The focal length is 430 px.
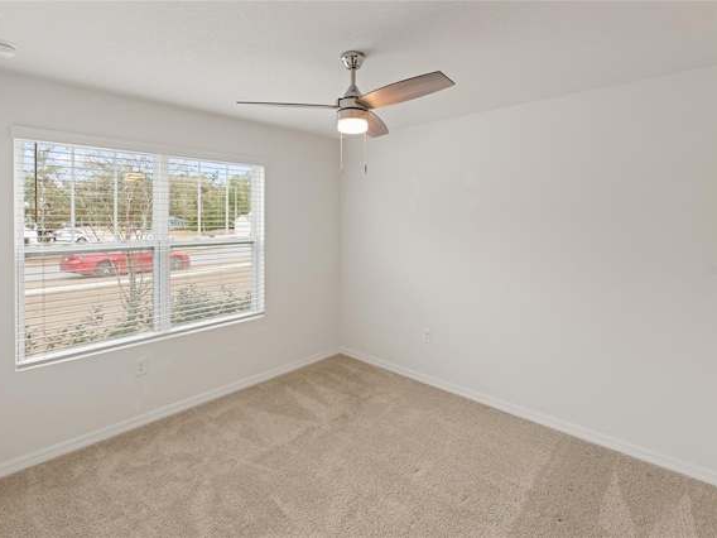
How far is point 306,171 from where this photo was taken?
13.6ft

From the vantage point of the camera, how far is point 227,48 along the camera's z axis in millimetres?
2096

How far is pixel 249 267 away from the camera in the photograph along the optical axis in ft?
12.6

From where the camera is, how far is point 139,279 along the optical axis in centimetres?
311

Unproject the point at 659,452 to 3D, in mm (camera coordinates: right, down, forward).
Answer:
(1855, 1132, 2683)

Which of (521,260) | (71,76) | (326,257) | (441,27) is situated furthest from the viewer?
(326,257)

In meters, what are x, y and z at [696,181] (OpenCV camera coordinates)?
(1.92, -0.50, 2.48)

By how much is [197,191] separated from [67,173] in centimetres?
91

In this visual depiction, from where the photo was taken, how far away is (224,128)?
11.3 feet

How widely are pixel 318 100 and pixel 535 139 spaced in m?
1.56

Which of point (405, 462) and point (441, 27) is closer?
point (441, 27)

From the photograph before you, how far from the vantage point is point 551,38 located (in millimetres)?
2030

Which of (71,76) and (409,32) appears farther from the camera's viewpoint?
(71,76)

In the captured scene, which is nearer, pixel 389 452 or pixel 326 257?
pixel 389 452

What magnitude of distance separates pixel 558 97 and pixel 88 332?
3564 millimetres

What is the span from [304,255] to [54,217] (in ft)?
6.92

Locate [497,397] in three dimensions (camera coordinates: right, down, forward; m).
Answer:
(1.11, 1.02, 3.43)

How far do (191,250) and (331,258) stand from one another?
1533 millimetres

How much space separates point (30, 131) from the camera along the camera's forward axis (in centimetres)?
245

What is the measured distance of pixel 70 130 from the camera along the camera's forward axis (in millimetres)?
2617

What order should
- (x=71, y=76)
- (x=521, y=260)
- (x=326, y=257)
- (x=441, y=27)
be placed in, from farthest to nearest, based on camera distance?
1. (x=326, y=257)
2. (x=521, y=260)
3. (x=71, y=76)
4. (x=441, y=27)

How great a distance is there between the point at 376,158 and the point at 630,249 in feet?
7.45

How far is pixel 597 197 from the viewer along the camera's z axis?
283cm
